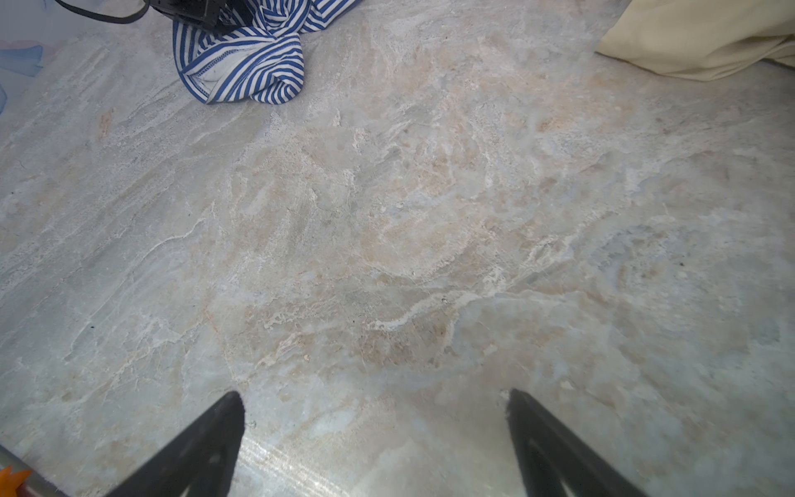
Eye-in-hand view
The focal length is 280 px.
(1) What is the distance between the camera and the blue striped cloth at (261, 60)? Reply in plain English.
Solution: The blue striped cloth at (261, 60) sits 0.332 meters from the camera.
